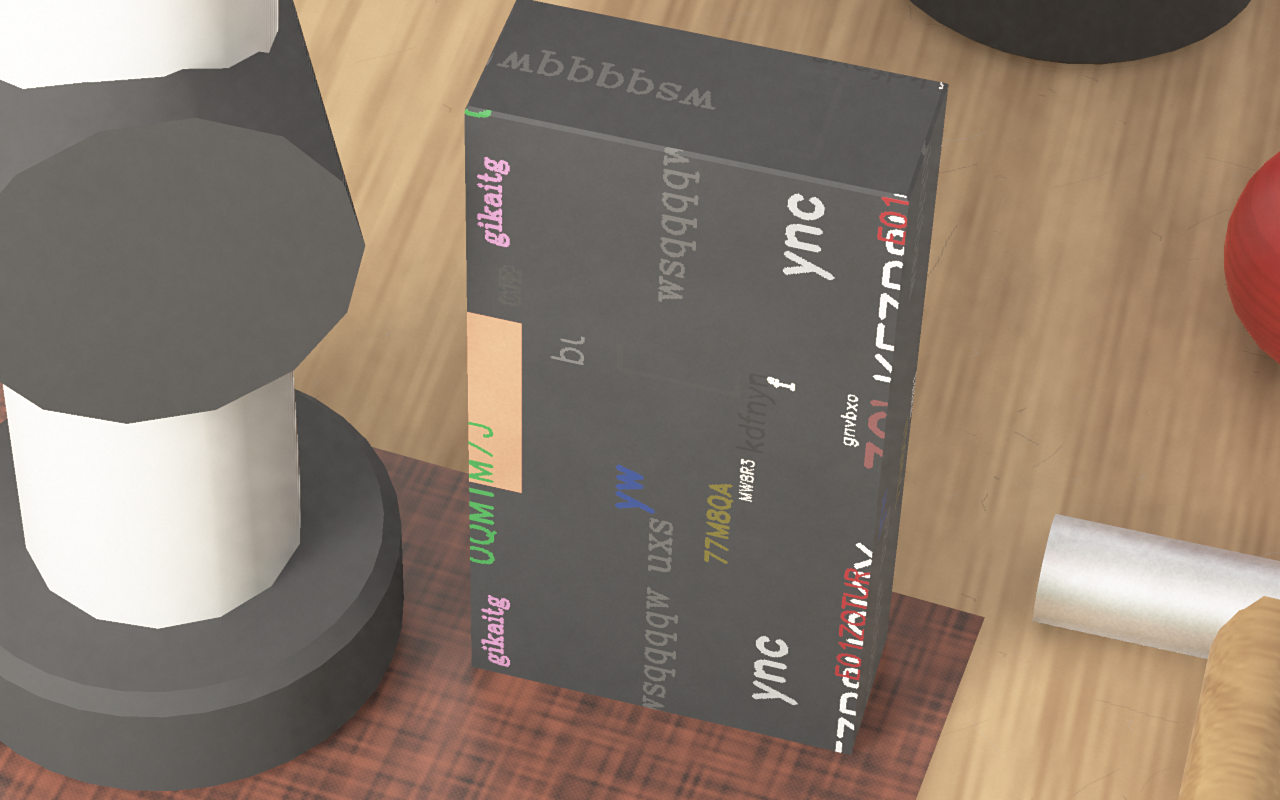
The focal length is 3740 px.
The box at pixel x=691, y=365 appears at a camera distance of 79.8 centimetres.
As for point x=928, y=290 and point x=578, y=472, the farther away is point x=928, y=290.
Seen from the camera, point x=818, y=714 lies at a depth of 86.8 centimetres.
As far as I can tell, point x=560, y=375 is 81.1 centimetres from the camera.
